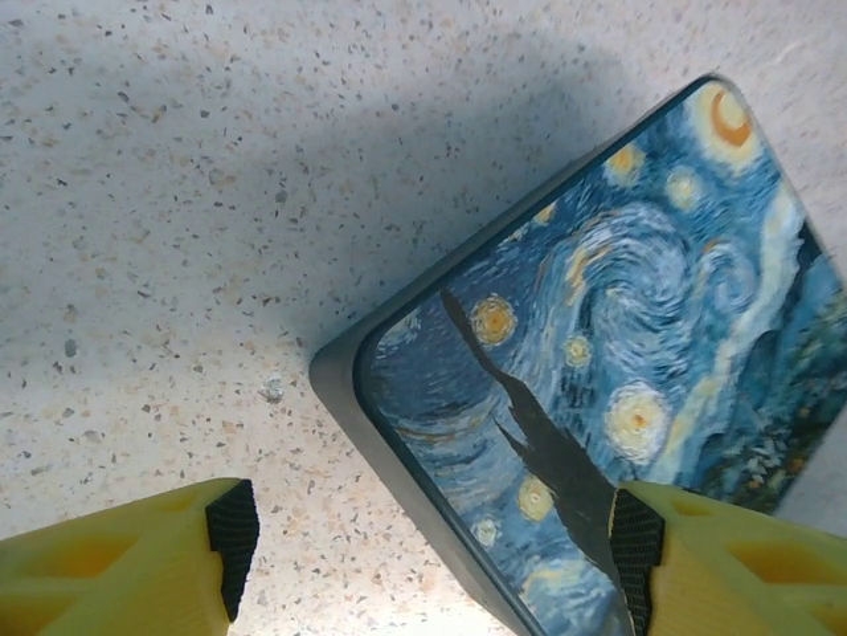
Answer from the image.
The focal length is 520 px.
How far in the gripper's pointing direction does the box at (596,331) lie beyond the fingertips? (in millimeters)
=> Around 62 millimeters to go.
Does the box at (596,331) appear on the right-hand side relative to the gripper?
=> yes
